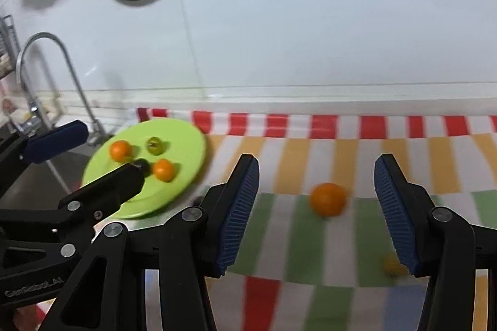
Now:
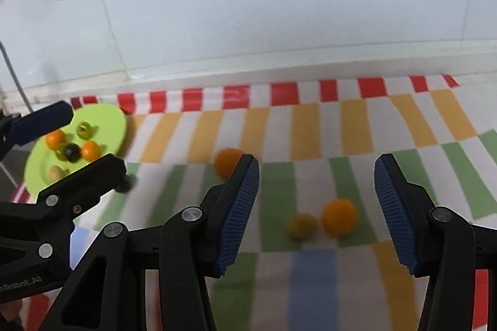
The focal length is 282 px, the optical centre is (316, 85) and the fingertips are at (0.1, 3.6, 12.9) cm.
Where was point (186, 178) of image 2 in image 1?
[274, 209]
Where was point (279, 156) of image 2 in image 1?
[369, 191]
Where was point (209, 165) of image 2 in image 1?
[301, 197]
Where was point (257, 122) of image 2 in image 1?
[346, 155]
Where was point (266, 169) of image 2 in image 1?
[361, 205]
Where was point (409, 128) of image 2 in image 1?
[490, 168]
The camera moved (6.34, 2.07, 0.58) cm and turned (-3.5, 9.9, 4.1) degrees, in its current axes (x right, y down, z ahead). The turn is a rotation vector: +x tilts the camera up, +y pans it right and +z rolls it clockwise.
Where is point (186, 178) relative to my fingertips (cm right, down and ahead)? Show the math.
In image 1: (274, 209)
Lens distortion: too large to triangulate
Depth by eye ≈ 29.7 cm
Right of the camera ≈ -15.5 cm
Down from the camera ≈ 11.2 cm
Offset = (right, down, depth) − fingertips = (-15.5, 11.2, 29.7) − (0.1, 3.6, 12.9) = (-15.6, 7.6, 16.8) cm
Between the fingers? no
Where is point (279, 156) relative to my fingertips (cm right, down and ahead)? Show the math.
In image 1: (369, 191)
Lens distortion: too large to triangulate
Depth by eye ≈ 33.0 cm
Right of the camera ≈ -4.5 cm
Down from the camera ≈ 8.6 cm
Offset = (right, down, depth) − fingertips = (-4.5, 8.6, 33.0) − (0.1, 3.6, 12.9) = (-4.6, 5.0, 20.1) cm
Between the fingers? no
